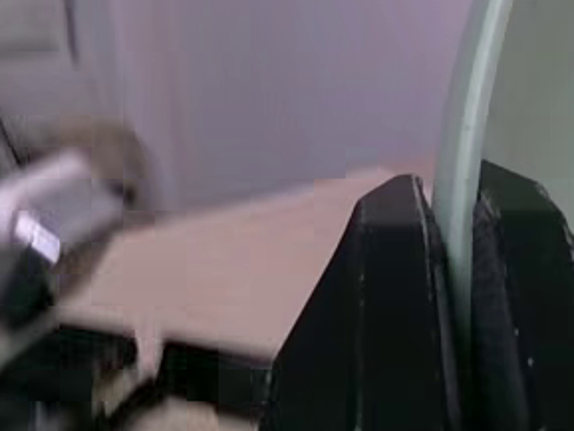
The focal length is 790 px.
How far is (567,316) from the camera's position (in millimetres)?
65

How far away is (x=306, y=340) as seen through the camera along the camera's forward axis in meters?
0.068

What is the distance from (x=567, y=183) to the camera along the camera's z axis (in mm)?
111

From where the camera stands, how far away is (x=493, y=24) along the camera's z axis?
7.7cm

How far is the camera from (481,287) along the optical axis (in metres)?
0.072

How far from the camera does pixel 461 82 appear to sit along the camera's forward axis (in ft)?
0.256

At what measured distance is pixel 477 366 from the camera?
70 millimetres

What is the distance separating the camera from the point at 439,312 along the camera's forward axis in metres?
0.066

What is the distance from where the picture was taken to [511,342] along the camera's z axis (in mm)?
64
